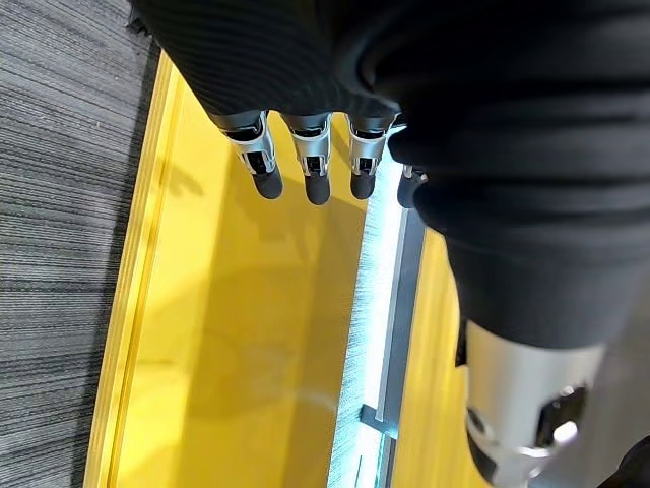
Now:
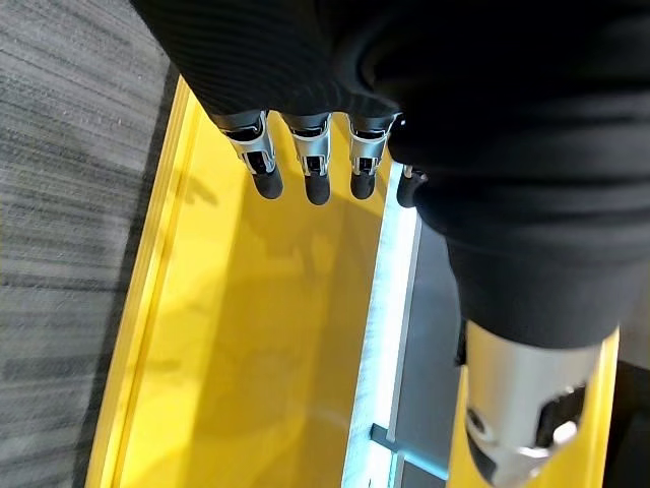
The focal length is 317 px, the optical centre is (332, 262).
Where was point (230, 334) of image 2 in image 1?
[216, 328]
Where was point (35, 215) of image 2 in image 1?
[17, 220]
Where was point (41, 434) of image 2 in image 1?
[38, 429]
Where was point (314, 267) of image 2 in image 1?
[296, 261]
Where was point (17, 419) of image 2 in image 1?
[14, 417]
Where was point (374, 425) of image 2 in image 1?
[364, 406]
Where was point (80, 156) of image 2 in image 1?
[60, 160]
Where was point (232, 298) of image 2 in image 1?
[216, 293]
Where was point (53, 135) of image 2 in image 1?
[31, 141]
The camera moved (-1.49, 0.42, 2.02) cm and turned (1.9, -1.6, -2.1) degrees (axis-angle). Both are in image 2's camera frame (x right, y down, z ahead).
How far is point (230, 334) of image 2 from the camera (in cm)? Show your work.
Same point in image 1: (216, 328)
Lens distortion: small
With the camera's turn undone = (216, 328) rotated by (-1.9, 1.6, 2.1) degrees = (223, 334)
Parallax in x = 223 − 230 = -7 px, too small to triangulate
Depth by eye ≈ 37.9 cm
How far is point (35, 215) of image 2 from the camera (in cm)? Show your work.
Same point in image 1: (17, 220)
Lens distortion: small
With the camera's turn undone = (17, 220) rotated by (-1.9, 1.6, 2.1) degrees = (37, 221)
Parallax in y = 221 − 215 = 6 px, too small to triangulate
Depth by eye ≈ 40.5 cm
